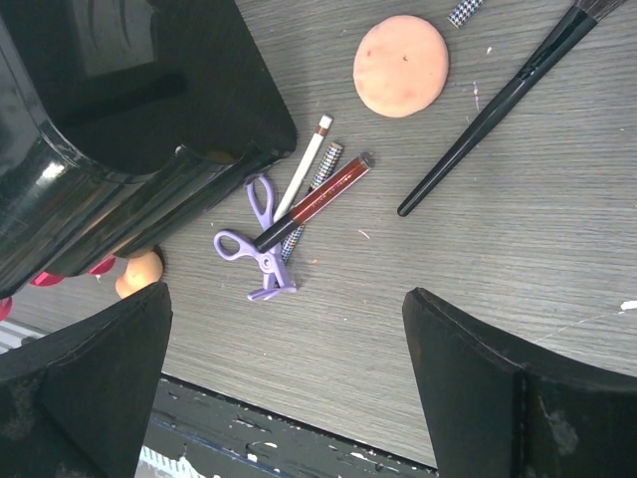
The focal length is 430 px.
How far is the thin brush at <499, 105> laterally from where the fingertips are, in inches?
right 4.7 inches
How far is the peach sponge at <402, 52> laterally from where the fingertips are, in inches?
right 2.7 inches
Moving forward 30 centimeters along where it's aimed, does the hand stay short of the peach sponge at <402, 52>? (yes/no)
no
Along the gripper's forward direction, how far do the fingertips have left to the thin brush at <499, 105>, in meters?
roughly 0.131 meters
